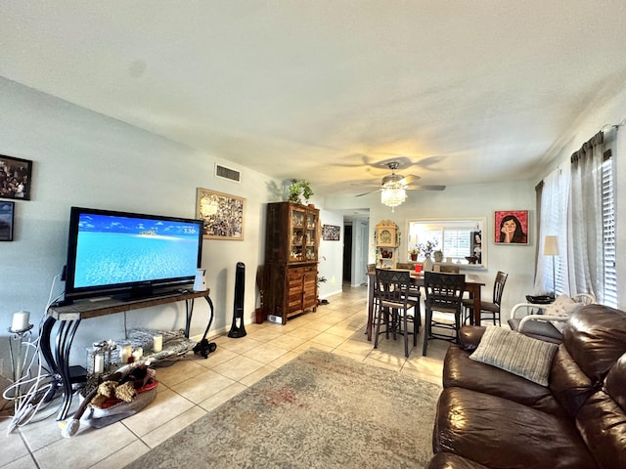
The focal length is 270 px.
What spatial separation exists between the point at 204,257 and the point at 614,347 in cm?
368

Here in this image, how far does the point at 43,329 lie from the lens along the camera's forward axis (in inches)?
80.5

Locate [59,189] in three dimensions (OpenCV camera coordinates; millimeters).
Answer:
(-2173, -389, 2289)

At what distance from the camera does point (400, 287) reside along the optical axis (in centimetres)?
339

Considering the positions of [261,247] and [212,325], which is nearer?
[212,325]

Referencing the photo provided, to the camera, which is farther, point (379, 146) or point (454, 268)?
point (454, 268)

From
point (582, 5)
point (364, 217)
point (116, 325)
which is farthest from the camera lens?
point (364, 217)

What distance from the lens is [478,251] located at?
4797 millimetres

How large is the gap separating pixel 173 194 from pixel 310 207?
7.89ft

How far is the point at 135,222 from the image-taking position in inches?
100

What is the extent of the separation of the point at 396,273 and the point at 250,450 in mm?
2327

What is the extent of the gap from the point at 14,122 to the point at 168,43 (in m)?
1.56

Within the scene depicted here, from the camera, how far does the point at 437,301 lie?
3.27m

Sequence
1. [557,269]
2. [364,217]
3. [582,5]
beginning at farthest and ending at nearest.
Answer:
[364,217] > [557,269] > [582,5]

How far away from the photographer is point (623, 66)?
167 cm

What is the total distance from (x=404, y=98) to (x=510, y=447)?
86.0 inches

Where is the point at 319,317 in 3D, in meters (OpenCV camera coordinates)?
(0.11, 1.48, 4.79)

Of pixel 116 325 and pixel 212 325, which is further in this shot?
pixel 212 325

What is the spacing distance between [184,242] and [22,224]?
1.23m

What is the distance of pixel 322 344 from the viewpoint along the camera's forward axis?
3.48 metres

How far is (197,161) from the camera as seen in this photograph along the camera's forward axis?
340cm

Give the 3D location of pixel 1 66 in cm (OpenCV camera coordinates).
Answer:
(-215, -116, 184)

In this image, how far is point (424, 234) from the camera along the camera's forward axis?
5.24m
